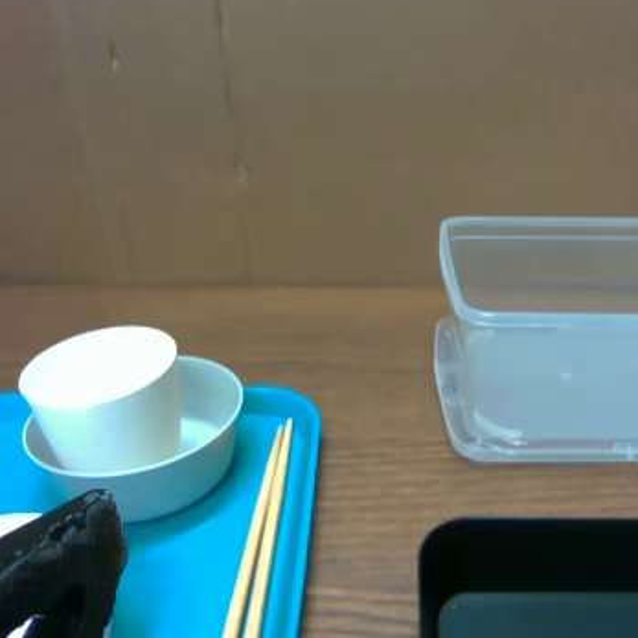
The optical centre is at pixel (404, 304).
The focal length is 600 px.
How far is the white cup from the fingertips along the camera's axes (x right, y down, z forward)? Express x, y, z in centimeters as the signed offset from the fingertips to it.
-16.0, 0.6, 22.0

